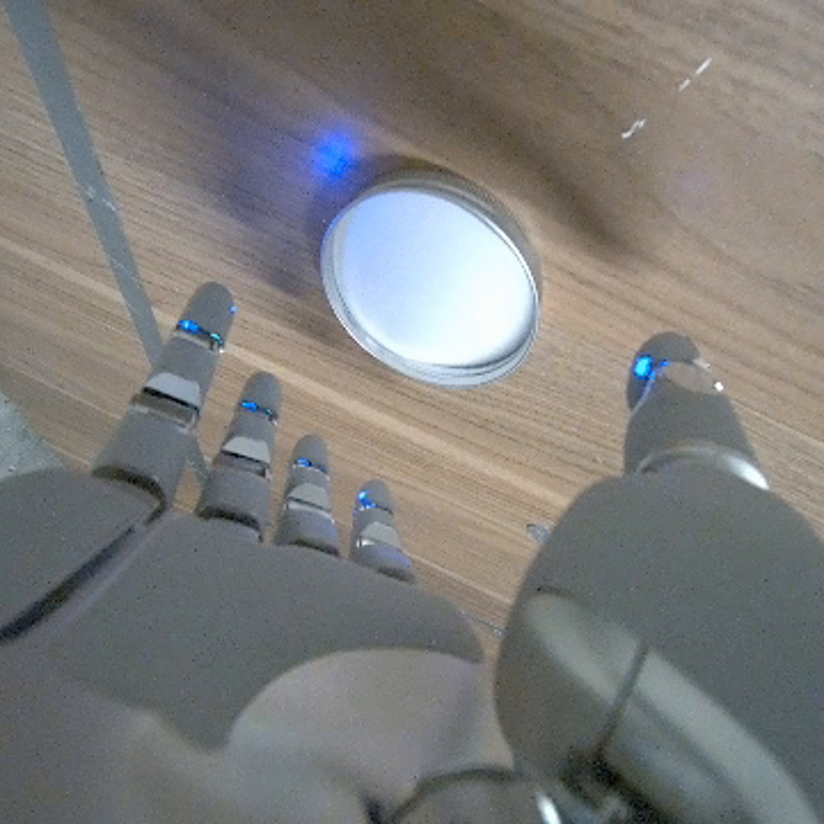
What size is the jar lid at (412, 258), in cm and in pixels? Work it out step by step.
Actual size ≈ 8.0 cm
Edge pixels: (354, 200), (519, 365)
Apparent size = √((519 - 354)² + (365 - 200)²) = 233 px
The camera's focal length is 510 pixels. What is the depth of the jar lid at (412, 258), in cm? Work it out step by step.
Distance from the camera = focal length · actual size / apparent size = 510 · 8.0 / 233 = 17.5 cm
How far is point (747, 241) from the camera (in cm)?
14.1
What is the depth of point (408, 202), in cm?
16.1
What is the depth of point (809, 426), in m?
0.180
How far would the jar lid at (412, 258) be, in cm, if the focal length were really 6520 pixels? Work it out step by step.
Distance from the camera = focal length · actual size / apparent size = 6520 · 8.0 / 233 = 223.9 cm
